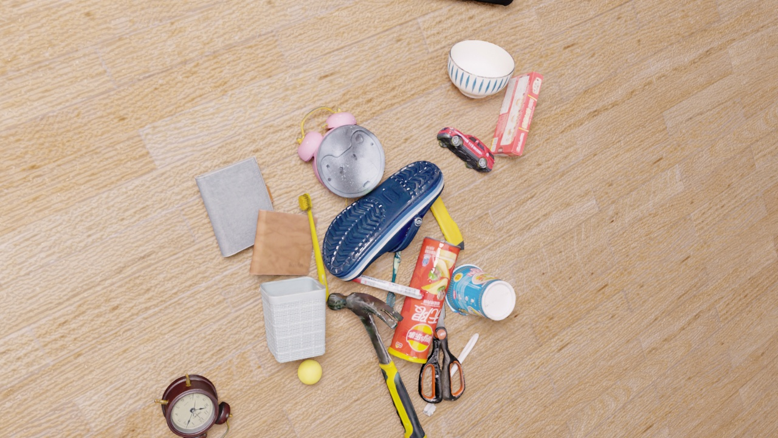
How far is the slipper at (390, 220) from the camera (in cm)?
93.6
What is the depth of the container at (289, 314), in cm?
88.5
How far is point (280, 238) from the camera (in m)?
0.875
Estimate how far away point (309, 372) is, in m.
0.905
